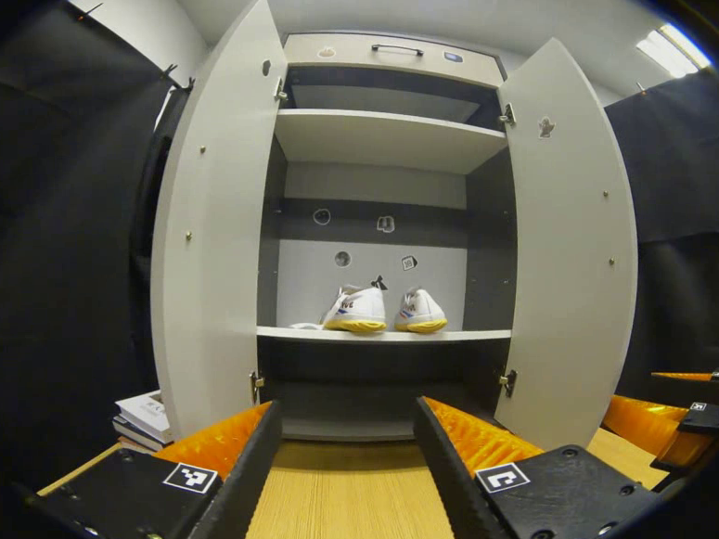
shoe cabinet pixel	(385, 137)
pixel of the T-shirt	not in the image
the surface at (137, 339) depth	30.8 in
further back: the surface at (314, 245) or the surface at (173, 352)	the surface at (314, 245)
